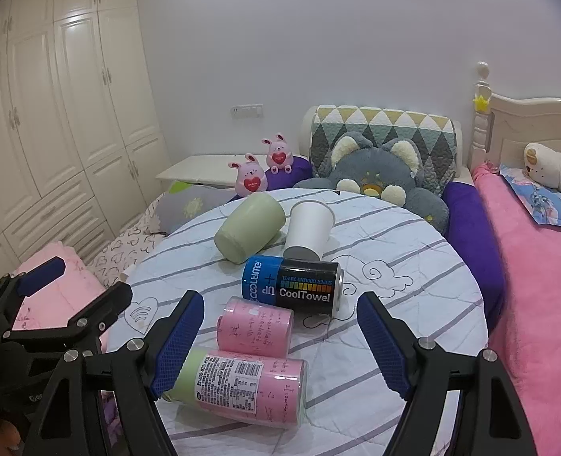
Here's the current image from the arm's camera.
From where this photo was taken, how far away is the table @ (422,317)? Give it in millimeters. ~246 millimeters
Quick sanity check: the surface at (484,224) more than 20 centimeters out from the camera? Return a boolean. true
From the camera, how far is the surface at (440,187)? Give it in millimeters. ~835 millimeters
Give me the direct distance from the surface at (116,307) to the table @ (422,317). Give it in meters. ~0.304 meters
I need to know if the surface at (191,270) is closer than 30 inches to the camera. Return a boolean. true
